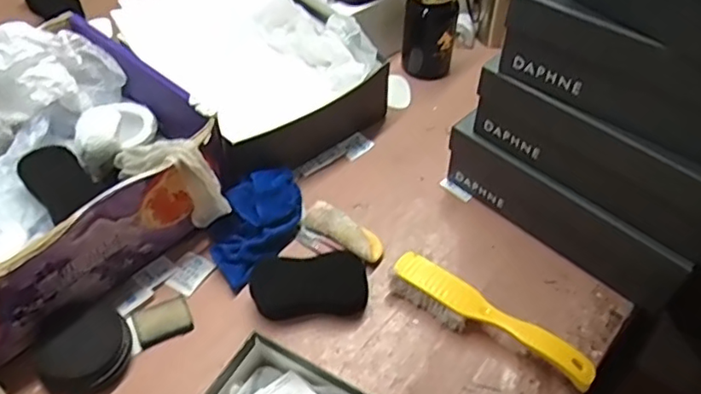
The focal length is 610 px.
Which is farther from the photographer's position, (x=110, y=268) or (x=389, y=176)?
(x=389, y=176)

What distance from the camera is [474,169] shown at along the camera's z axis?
2.445ft

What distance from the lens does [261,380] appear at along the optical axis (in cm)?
57.0

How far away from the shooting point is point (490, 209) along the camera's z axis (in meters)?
0.760

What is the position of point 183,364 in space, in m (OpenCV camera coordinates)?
(-0.172, 0.173, 0.625)

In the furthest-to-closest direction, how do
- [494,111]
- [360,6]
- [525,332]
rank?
[360,6], [494,111], [525,332]

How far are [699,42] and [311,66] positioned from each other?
49.8 cm

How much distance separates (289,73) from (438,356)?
452 mm

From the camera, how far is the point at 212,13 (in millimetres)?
884

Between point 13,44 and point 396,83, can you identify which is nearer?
point 13,44

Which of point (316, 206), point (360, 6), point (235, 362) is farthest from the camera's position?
point (360, 6)

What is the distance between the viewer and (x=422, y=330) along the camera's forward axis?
0.658 metres

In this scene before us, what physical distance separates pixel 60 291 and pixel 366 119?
45.9 cm

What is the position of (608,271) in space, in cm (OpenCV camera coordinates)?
(28.2, 8.2, 66.4)

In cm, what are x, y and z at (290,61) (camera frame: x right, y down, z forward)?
(-8.6, -19.4, 87.0)

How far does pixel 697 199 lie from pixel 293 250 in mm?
428

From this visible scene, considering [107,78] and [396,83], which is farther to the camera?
[396,83]

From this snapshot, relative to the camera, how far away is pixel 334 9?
0.864m

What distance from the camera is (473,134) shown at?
28.22 inches

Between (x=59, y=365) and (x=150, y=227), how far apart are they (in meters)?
0.165

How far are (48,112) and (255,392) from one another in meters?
0.427

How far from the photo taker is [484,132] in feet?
2.307

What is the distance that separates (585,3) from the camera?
54.1cm
